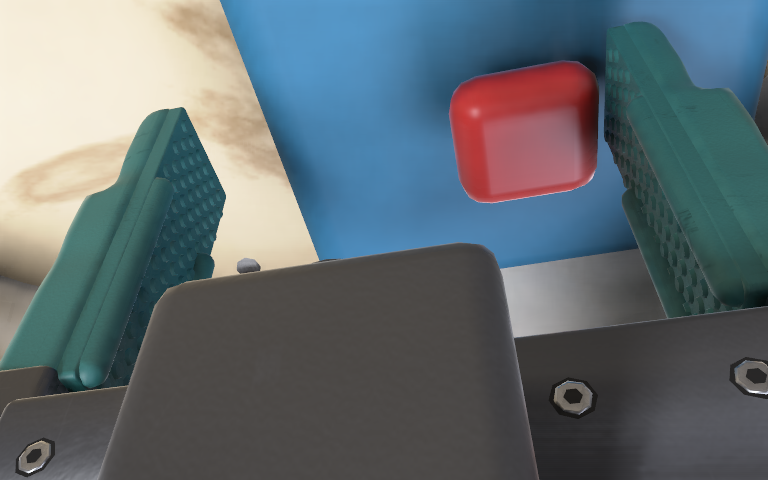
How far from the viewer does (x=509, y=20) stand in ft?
0.488

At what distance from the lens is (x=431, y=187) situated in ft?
0.597

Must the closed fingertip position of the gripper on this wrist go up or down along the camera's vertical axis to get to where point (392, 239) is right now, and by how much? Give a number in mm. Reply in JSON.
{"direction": "down", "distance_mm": 28}

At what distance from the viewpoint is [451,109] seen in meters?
0.141

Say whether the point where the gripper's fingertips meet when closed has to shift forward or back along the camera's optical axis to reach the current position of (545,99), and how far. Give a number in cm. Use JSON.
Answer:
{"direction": "back", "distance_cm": 2.1}

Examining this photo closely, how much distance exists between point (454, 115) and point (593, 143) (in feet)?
0.103

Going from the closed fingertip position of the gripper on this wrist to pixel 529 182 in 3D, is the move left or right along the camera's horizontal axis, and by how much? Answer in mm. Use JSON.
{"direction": "right", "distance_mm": 29}

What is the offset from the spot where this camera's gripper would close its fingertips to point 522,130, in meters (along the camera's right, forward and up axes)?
(0.026, -0.017, -0.005)

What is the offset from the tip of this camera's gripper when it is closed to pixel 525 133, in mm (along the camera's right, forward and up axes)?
(27, -17, -6)

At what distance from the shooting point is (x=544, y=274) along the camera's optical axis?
10.70 inches

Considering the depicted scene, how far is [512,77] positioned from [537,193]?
29mm

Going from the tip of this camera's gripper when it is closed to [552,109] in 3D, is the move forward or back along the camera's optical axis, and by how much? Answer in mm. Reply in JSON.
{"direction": "back", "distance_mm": 20}

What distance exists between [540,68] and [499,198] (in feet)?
0.100

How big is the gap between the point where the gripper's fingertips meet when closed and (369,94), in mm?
11

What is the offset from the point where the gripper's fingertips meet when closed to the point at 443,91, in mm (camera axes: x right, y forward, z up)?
(11, 5, 8)

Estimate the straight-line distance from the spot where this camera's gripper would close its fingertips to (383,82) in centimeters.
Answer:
1.1

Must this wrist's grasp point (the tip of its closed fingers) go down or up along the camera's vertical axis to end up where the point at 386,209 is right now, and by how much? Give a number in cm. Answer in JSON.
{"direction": "down", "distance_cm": 2.0}

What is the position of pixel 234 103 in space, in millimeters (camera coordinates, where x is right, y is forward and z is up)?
(-53, 232, 48)

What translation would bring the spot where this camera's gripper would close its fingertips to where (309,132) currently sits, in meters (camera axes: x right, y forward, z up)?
(-0.022, 0.013, -0.001)

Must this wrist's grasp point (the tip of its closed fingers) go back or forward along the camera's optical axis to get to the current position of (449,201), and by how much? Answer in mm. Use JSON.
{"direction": "forward", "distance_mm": 30}
